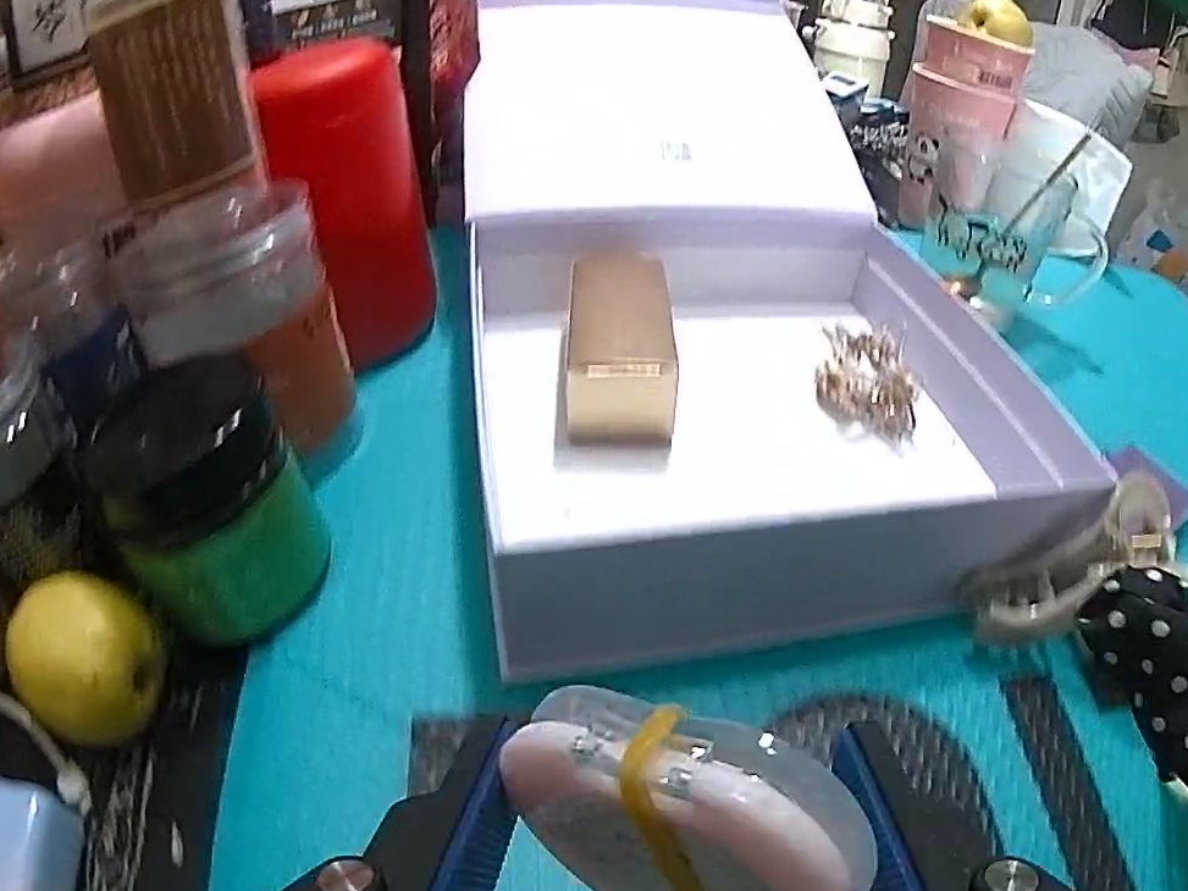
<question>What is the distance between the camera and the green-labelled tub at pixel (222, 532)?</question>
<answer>From where the picture was taken, the green-labelled tub at pixel (222, 532) is about 19.8 cm away.</answer>
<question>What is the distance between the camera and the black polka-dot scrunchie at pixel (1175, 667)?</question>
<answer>From where the picture was taken, the black polka-dot scrunchie at pixel (1175, 667) is about 11.2 cm away.</answer>
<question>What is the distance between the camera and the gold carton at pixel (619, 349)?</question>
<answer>From where the picture was taken, the gold carton at pixel (619, 349) is about 29.1 cm away.</answer>
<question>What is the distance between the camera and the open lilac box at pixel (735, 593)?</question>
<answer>From where the picture was taken, the open lilac box at pixel (735, 593) is about 22.6 cm away.</answer>
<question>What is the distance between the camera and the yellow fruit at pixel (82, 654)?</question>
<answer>From where the picture was taken, the yellow fruit at pixel (82, 654) is about 17.1 cm away.</answer>
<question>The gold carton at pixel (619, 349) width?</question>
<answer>A grasp on the gold carton at pixel (619, 349) requires a jaw opening of about 4.4 cm.</answer>
